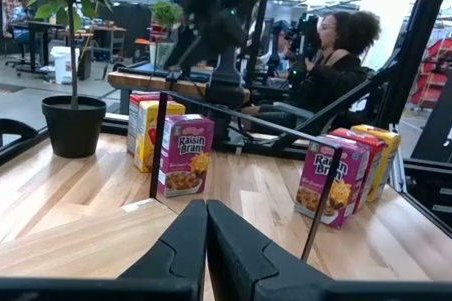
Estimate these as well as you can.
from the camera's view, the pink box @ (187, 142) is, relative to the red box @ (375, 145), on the left.
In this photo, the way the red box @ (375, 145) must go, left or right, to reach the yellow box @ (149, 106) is left.
